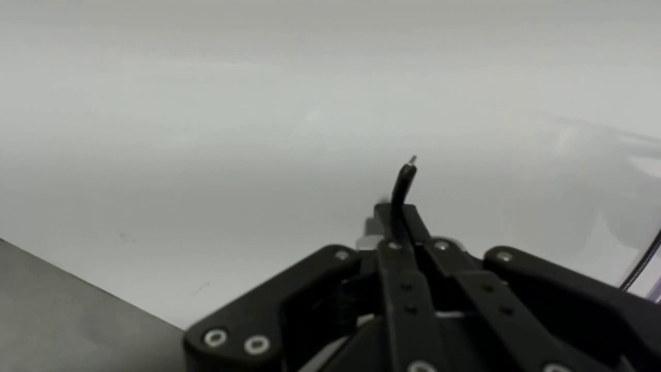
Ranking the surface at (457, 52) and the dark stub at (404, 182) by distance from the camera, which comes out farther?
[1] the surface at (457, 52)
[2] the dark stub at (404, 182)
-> [1] the surface at (457, 52)
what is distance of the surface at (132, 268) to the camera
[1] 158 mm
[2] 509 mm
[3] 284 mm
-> [1] 158 mm
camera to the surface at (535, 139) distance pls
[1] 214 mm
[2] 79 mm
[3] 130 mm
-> [1] 214 mm
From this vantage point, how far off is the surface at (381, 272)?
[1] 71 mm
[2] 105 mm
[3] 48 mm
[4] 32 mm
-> [2] 105 mm
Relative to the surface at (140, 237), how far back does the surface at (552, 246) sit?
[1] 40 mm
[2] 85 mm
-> [2] 85 mm
